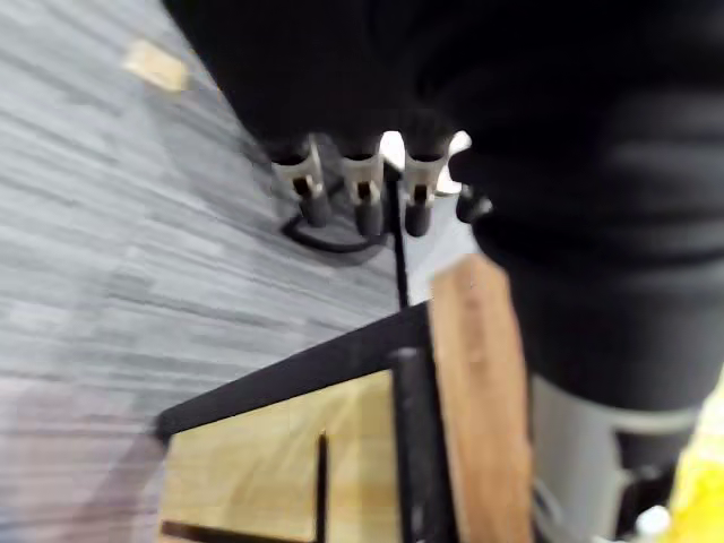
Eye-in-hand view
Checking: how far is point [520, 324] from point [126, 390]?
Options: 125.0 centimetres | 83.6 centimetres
83.6 centimetres

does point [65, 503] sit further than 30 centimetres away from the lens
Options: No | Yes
Yes

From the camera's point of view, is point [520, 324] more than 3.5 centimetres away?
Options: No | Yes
Yes

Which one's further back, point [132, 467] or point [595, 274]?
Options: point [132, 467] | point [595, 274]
point [132, 467]

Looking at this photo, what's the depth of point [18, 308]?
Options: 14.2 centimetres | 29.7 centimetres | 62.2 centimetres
62.2 centimetres

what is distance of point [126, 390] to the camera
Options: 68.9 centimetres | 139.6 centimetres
68.9 centimetres

